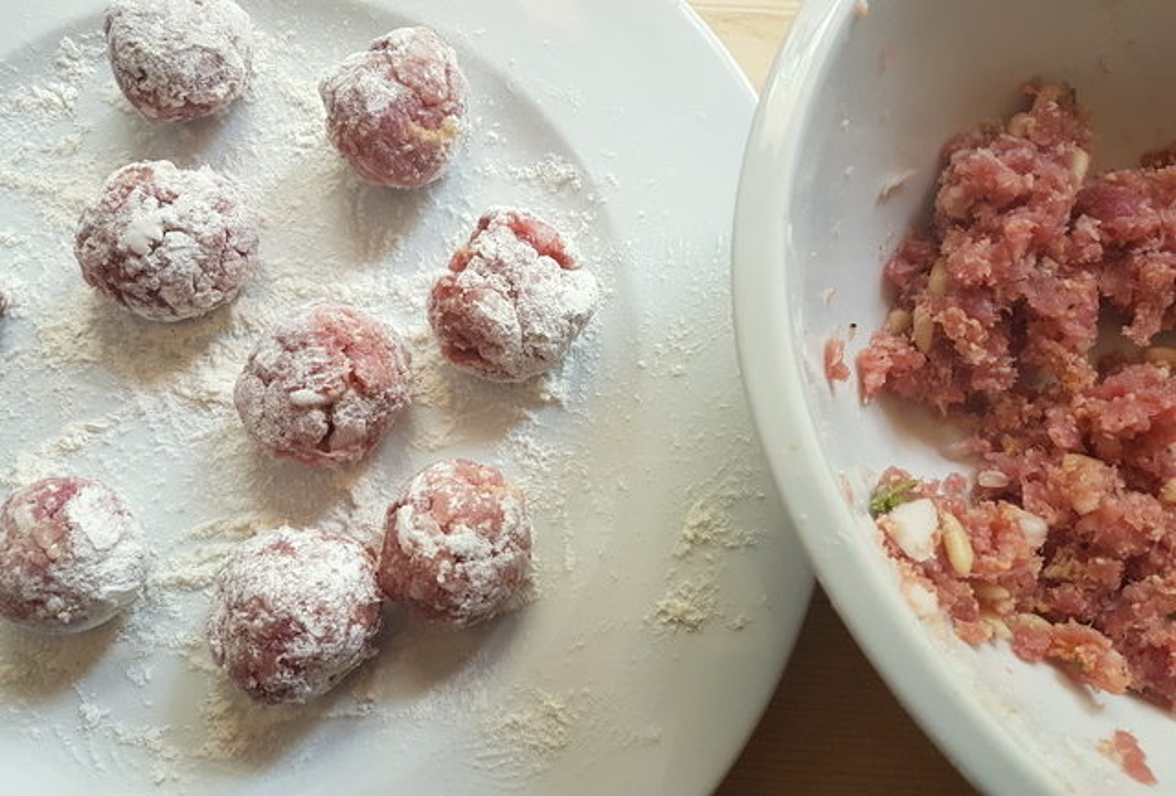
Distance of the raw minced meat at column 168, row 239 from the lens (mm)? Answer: 352 millimeters
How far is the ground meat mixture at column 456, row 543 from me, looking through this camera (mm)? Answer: 334 millimeters
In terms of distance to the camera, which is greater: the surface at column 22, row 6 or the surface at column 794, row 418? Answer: The surface at column 22, row 6
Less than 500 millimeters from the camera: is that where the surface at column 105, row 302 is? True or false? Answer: True
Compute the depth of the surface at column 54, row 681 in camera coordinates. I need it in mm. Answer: 346 millimeters
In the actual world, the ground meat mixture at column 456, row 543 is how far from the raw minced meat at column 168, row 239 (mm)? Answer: 84 millimeters
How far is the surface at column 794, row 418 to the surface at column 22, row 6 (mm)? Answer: 198 millimeters
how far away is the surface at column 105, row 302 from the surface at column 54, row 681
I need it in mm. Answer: 77 millimeters
